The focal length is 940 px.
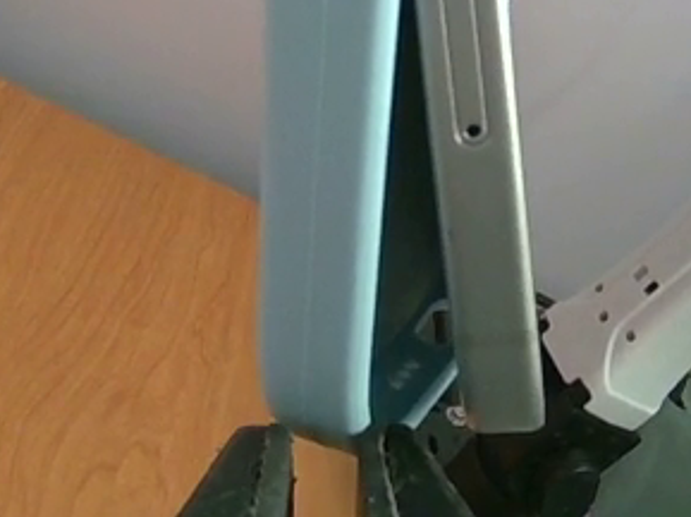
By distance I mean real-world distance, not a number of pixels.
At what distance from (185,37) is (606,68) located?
34.6cm

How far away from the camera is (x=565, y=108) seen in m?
0.783

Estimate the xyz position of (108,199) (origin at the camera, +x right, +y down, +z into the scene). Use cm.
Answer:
(-17.3, -4.3, 67.6)

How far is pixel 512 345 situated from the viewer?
0.094 meters

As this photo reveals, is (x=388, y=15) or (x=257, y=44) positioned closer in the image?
(x=388, y=15)

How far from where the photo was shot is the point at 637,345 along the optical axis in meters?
0.489

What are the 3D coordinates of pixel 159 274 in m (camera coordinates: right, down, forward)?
(-0.129, 0.010, 0.646)

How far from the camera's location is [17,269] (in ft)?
1.907

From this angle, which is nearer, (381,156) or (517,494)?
(381,156)

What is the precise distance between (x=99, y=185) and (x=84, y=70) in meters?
0.139

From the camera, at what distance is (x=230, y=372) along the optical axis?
0.615 meters

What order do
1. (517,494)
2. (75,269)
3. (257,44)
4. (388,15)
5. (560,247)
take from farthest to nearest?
(560,247), (257,44), (75,269), (517,494), (388,15)

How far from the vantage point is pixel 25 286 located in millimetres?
575

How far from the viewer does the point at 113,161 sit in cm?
71.1

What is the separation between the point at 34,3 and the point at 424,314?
722 millimetres

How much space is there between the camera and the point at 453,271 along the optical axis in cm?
9.1

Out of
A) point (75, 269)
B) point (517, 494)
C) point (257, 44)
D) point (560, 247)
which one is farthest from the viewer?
point (560, 247)

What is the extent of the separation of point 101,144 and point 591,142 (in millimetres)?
409

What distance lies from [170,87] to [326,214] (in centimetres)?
72.3

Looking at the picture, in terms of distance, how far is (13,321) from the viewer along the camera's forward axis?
550 millimetres

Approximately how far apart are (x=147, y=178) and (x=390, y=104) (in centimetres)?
65.4

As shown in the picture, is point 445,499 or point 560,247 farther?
point 560,247

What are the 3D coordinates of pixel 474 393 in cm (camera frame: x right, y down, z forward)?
(1.3, 1.3, 9.7)
